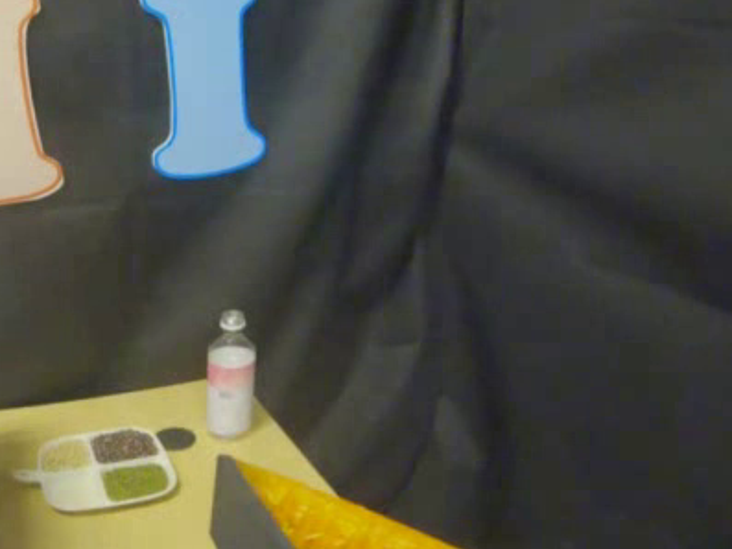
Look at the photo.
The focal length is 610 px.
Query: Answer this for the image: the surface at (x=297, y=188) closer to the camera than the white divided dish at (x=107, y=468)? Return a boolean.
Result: False
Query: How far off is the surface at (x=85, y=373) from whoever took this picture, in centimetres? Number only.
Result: 76
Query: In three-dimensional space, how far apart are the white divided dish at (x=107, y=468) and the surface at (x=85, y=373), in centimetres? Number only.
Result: 20
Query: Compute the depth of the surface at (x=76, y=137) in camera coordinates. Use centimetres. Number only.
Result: 64
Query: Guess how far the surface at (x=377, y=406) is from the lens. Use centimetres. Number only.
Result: 108
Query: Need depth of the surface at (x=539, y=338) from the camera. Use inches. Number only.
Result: 36
